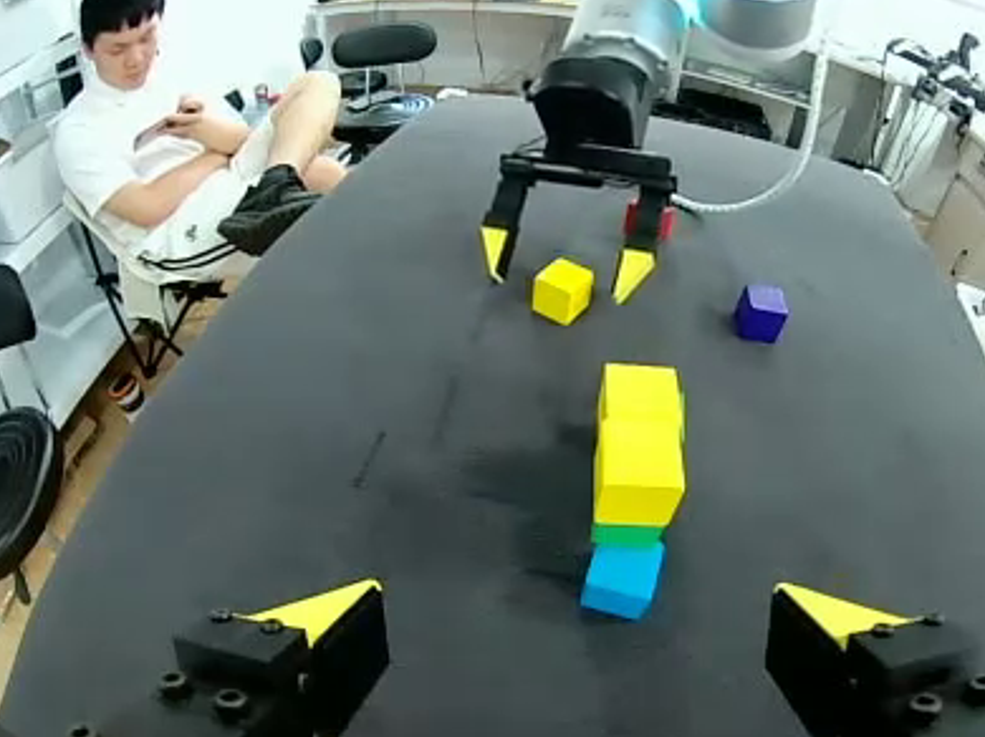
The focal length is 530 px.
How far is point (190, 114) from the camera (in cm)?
80.2
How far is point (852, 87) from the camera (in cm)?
222.1
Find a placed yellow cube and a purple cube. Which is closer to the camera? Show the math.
Placed yellow cube: pixel (637, 392), depth ≈ 22.1 cm
Purple cube: pixel (761, 311), depth ≈ 36.5 cm
Compare the depths: 22.1 < 36.5
Answer: placed yellow cube
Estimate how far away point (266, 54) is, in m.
1.773
